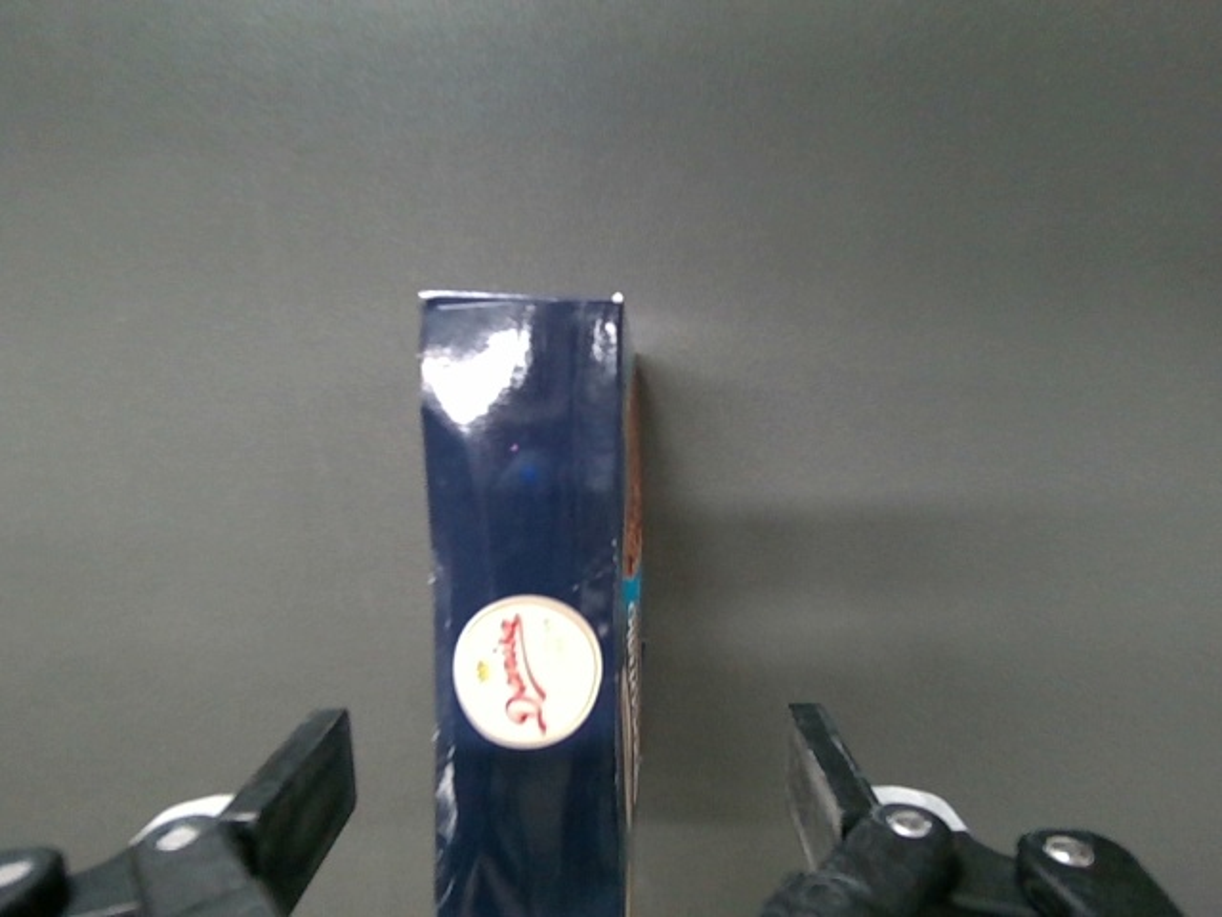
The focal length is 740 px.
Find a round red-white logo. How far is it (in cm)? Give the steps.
Pixel: (531, 669)
Opposite edges: (527, 597), (527, 749)
Size in the image = 749 − 597 = 152 px
Actual size ≈ 3.2 cm
Depth = focal length × actual size / size in the image = 740 × 3.2 / 152 = 15.6 cm
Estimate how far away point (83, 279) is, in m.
0.276
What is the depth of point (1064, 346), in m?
0.268
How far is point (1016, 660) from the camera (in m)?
0.276
